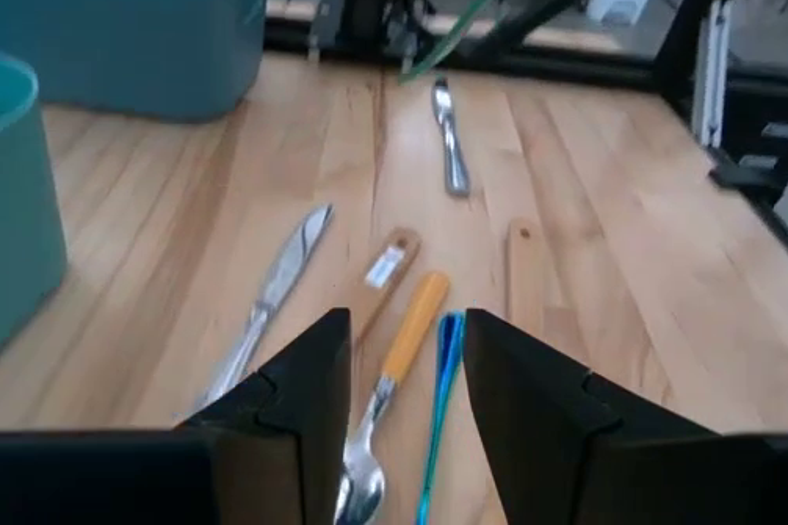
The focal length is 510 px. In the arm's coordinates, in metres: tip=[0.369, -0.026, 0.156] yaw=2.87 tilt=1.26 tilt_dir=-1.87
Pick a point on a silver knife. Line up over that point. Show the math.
Silver knife: pixel (295, 253)
Where the gripper would land: below the image
Gap right in the image: about -0.045 m
Gap up in the image: about 0.193 m
Image right, in the arm's axes = (cos(yaw), sin(yaw)) = (cos(2.87), sin(2.87)) = (-0.963, 0.268)
Image up, in the arm's axes = (-sin(yaw), cos(yaw)) = (-0.268, -0.963)
Move = gap right * image right + gap up * image up = -0.045 * (-0.963, 0.268) + 0.193 * (-0.268, -0.963) = (-0.008, -0.198) m
New position = tip + move = (0.369, -0.026) + (-0.008, -0.198) = (0.361, -0.224) m
Length of the move = sqrt((-0.008)^2 + (-0.198)^2) = 0.198 m
Lined up before moving (within 0.02 m)? 0.198 >= 0.02, so no
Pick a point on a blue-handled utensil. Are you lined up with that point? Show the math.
Blue-handled utensil: pixel (451, 322)
Where the gripper would land: below the image
Gap right in the image: about 0.057 m
Gap up in the image: about 0.143 m
Image right, in the arm's axes = (cos(yaw), sin(yaw)) = (cos(2.87), sin(2.87)) = (-0.963, 0.268)
Image up, in the arm's axes = (-sin(yaw), cos(yaw)) = (-0.268, -0.963)
Move = gap right * image right + gap up * image up = 0.057 * (-0.963, 0.268) + 0.143 * (-0.268, -0.963) = (-0.093, -0.122) m
New position = tip + move = (0.369, -0.026) + (-0.093, -0.122) = (0.276, -0.148) m
Length of the move = sqrt((-0.093)^2 + (-0.122)^2) = 0.153 m
Lined up (within 0.02 m)? 0.153 >= 0.02, so no
